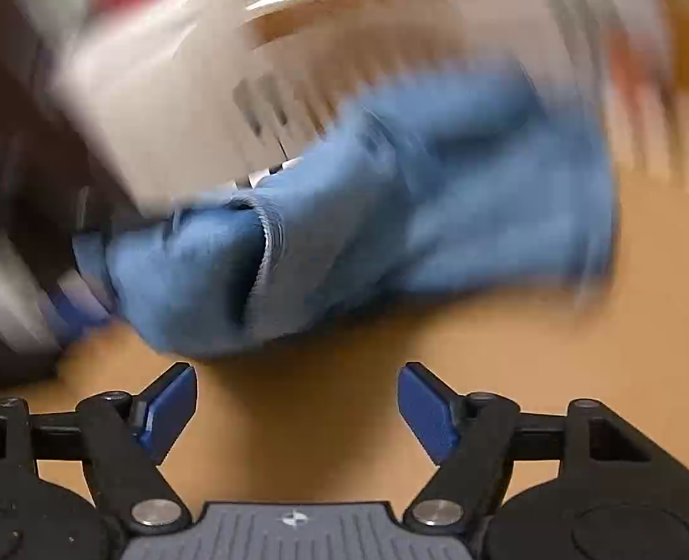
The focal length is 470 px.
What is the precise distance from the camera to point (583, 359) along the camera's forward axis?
0.262 metres

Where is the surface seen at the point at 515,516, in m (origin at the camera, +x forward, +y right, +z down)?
(0.057, 0.024, 0.032)

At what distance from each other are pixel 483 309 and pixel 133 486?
29.4 cm

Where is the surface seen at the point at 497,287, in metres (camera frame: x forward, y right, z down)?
(0.331, 0.110, 0.005)

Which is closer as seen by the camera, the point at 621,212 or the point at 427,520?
the point at 427,520

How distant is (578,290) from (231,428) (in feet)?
0.903

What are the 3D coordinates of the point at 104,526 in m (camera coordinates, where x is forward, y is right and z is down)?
(0.051, -0.031, 0.033)

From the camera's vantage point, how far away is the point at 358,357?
34.5 centimetres

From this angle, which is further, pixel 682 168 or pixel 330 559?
pixel 682 168

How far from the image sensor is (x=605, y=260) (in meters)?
0.289

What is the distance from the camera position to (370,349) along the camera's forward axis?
1.130ft

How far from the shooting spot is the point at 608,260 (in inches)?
11.53

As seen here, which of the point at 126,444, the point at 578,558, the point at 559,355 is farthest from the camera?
the point at 559,355

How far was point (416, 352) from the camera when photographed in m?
0.326

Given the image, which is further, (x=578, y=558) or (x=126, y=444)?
(x=126, y=444)

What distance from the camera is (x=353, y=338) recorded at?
35.9 centimetres

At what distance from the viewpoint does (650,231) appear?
0.965 feet

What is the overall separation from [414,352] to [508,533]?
0.901 feet

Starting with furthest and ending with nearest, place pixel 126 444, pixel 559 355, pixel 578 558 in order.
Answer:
1. pixel 559 355
2. pixel 126 444
3. pixel 578 558

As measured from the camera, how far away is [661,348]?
239 millimetres

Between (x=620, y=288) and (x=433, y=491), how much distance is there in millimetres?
276

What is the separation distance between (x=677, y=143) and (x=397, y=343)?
30.3 centimetres
